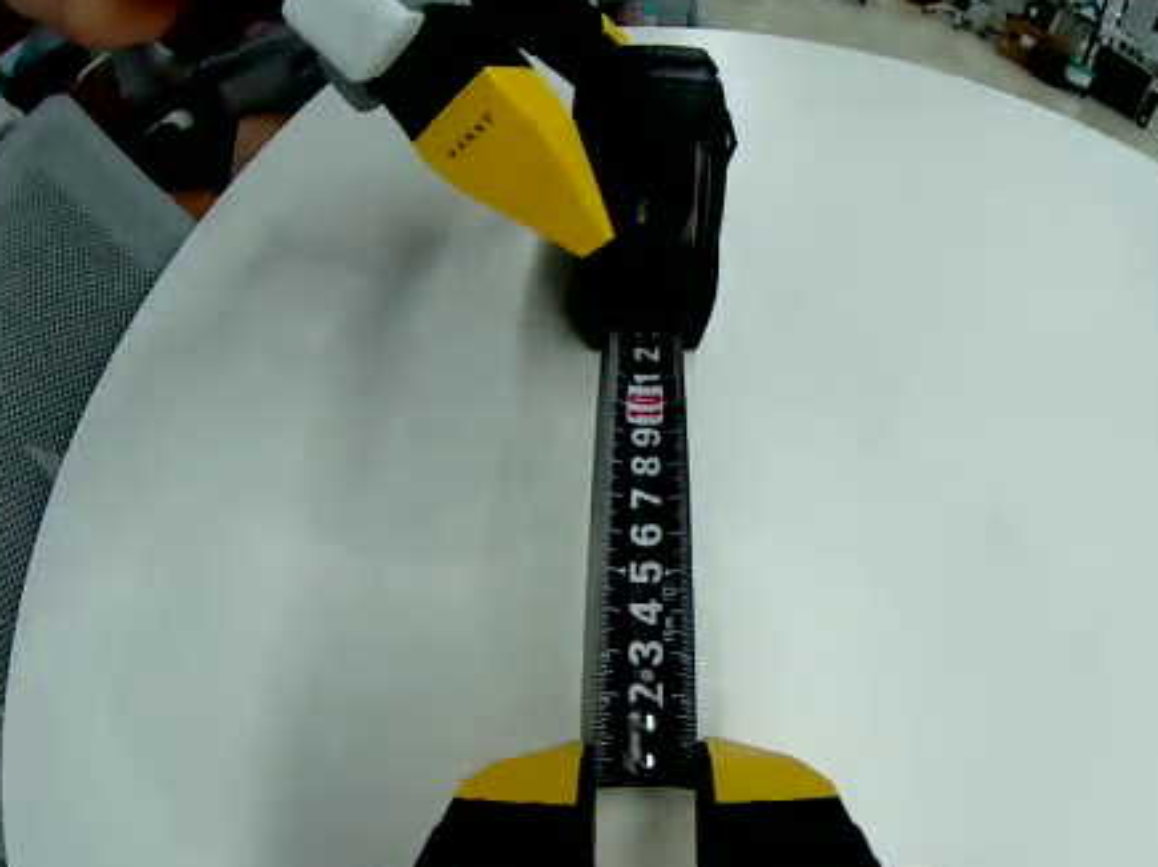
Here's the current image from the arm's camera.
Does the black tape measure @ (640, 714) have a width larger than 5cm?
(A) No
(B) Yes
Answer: (A)
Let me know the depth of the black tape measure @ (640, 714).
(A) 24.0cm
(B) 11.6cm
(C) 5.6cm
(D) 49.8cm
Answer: (B)
